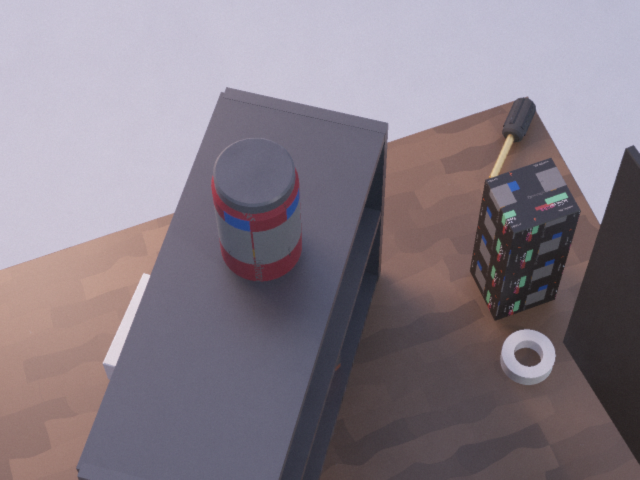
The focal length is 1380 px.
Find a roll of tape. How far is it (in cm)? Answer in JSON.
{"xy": [524, 371], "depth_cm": 149.6}
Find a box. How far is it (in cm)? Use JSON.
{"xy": [523, 238], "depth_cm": 139.5}
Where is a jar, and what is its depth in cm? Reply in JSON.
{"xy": [257, 209], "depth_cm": 112.9}
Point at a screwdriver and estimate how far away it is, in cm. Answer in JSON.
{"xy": [514, 128], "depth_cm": 164.4}
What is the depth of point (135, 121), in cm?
254.7
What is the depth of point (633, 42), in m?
2.622
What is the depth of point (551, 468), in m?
1.461
